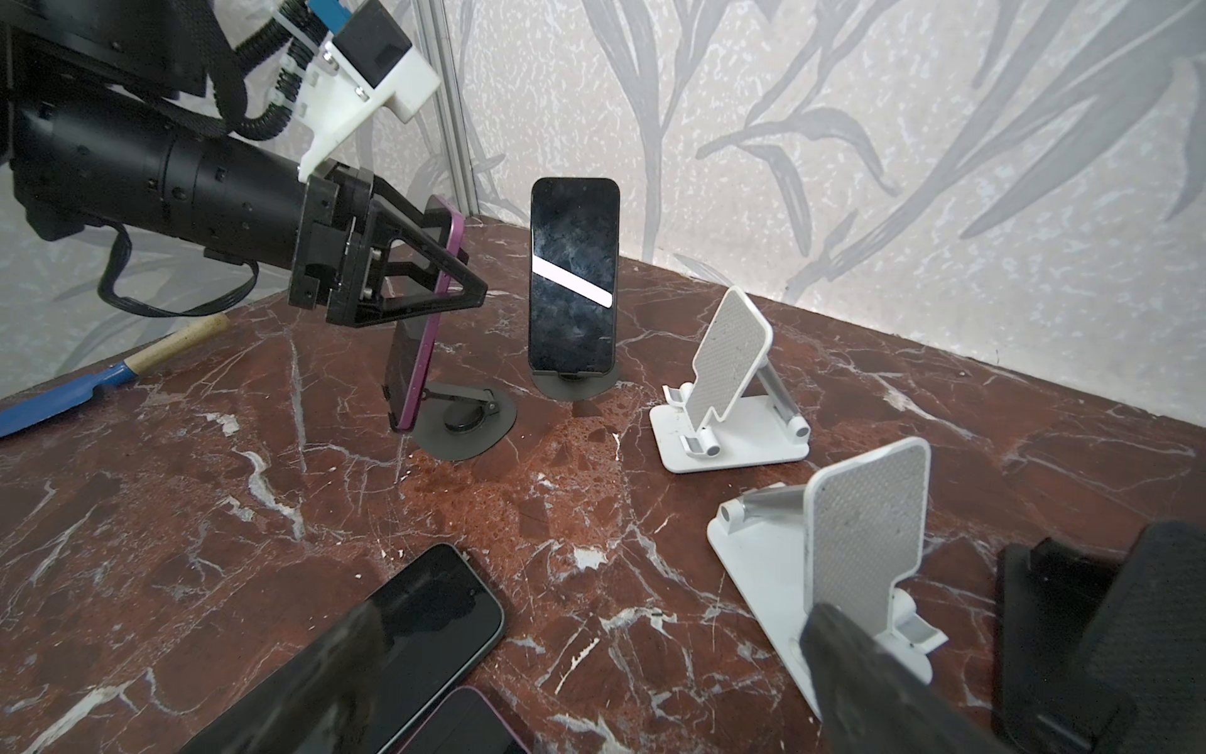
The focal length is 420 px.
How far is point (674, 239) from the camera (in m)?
0.586
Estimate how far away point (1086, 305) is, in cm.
36.6
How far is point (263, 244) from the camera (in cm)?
22.7
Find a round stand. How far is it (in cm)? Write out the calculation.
Position in the image: (567, 388)
Edge pixels: (538, 389), (619, 378)
Size in the image = √((619 − 538)² + (389 − 378)²) = 82 px
Real size ≈ 7.5 cm
Depth = focal length × real size / size in the image = 420 × 7.5 / 82 = 38.4 cm
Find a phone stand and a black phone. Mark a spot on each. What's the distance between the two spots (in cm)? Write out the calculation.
Phone stand: at (713, 428), depth ≈ 30.4 cm
Black phone: at (575, 205), depth ≈ 34.0 cm
Offset across the image ≈ 19.0 cm
Depth offset = 34.0 − 30.4 = 3.6 cm
Straight-line distance = √(offset across the image² + depth offset²) = √(19.0² + 3.6²) = 19.3 cm
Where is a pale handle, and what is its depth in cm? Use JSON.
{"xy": [140, 362], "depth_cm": 41.7}
